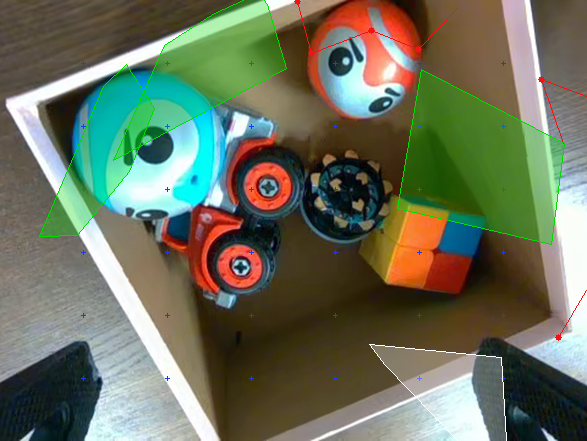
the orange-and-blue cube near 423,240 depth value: 0.228 metres
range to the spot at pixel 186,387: 0.179 metres
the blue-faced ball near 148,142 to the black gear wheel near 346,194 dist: 0.125 metres
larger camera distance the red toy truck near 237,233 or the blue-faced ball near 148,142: the red toy truck
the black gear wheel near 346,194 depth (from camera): 0.234 metres
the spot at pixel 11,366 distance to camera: 0.265 metres
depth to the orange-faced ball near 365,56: 0.188 metres
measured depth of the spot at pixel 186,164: 0.147 metres
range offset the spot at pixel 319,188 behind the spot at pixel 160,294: 0.038 metres
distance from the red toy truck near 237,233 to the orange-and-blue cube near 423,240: 0.107 metres
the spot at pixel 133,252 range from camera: 0.181 metres
